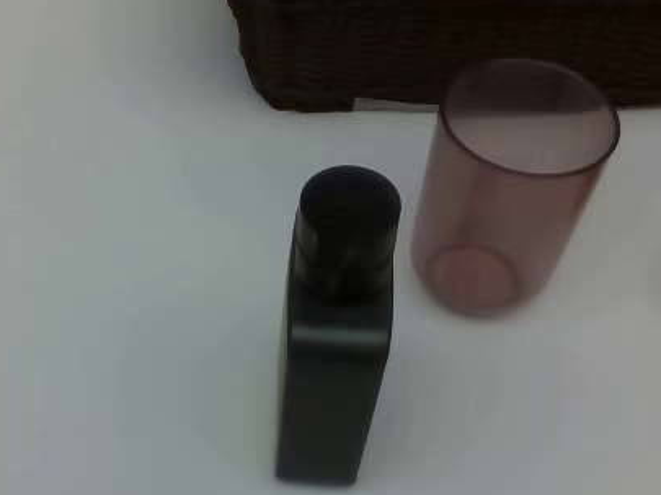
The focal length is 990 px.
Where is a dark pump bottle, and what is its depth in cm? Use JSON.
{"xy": [341, 254], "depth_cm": 29.8}
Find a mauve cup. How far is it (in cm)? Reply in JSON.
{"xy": [527, 136], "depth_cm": 40.0}
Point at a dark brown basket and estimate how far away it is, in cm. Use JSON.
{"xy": [350, 13], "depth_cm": 44.5}
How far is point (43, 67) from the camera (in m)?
0.527
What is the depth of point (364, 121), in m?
0.506
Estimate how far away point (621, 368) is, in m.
0.420
